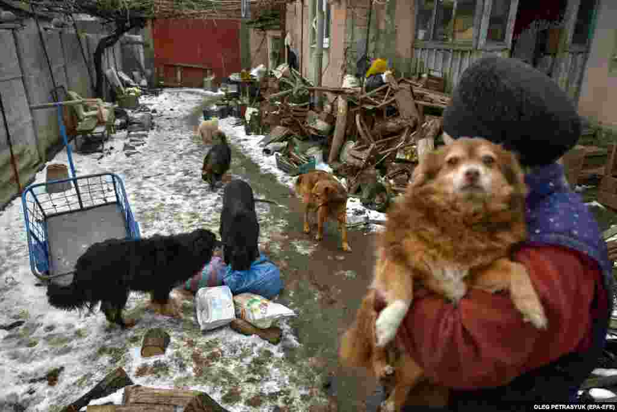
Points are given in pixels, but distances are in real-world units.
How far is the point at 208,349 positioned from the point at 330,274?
2.08 metres

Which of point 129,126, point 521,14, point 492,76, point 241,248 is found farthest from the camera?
point 129,126

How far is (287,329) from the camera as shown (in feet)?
14.1

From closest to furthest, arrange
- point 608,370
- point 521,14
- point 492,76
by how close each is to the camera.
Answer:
point 492,76
point 608,370
point 521,14

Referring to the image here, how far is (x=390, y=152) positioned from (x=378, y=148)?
1.04ft

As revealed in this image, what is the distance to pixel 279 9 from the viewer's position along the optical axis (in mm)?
18359

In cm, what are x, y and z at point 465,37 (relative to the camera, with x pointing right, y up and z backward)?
(349, 373, -815)

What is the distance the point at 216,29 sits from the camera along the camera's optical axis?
2383cm

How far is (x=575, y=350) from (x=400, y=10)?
9691mm

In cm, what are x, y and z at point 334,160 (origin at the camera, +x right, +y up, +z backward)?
(65, 116, -930)

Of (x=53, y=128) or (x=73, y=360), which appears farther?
(x=53, y=128)

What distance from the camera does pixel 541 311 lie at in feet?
3.51

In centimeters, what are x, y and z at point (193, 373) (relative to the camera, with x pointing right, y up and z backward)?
(-114, -166, -363)

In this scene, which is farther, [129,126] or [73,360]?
[129,126]

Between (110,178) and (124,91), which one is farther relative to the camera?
(124,91)

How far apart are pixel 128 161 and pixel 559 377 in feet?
34.1

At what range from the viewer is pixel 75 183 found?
5.31 metres

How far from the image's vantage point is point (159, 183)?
834 cm

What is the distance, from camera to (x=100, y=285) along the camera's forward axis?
146 inches

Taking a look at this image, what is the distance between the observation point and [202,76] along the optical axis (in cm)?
2470

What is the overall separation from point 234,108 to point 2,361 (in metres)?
13.2

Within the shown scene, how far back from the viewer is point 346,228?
21.7 ft

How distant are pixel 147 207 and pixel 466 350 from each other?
6961 millimetres
